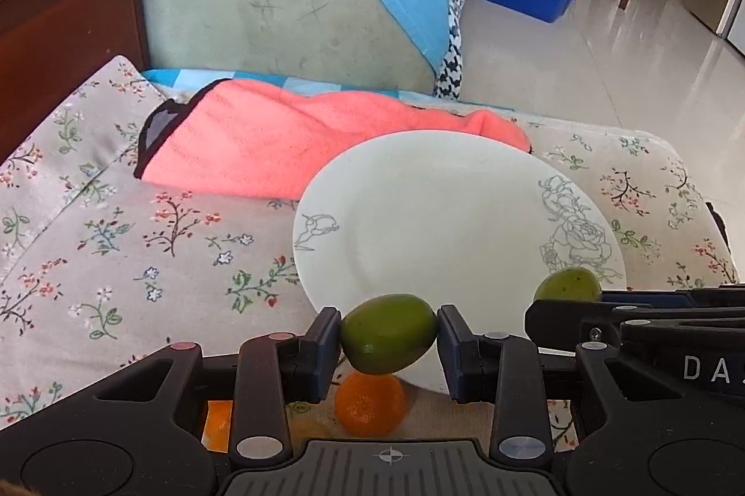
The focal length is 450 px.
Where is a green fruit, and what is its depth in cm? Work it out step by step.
Pixel: (390, 332)
Endpoints: (373, 298), (405, 367)
Size in the image = √((405 - 373)² + (367 - 298)²) = 76 px
Physical size ≈ 2.4 cm
Depth = focal length · physical size / size in the image = 450 · 2.4 / 76 = 14.2 cm
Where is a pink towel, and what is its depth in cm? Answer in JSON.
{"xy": [256, 139], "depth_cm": 29.7}
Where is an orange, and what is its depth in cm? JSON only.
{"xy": [369, 402], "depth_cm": 17.7}
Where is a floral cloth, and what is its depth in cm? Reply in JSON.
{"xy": [72, 266], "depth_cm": 22.7}
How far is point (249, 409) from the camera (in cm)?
7.1
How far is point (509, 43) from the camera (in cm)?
138.1
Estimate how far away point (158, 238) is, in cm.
25.2
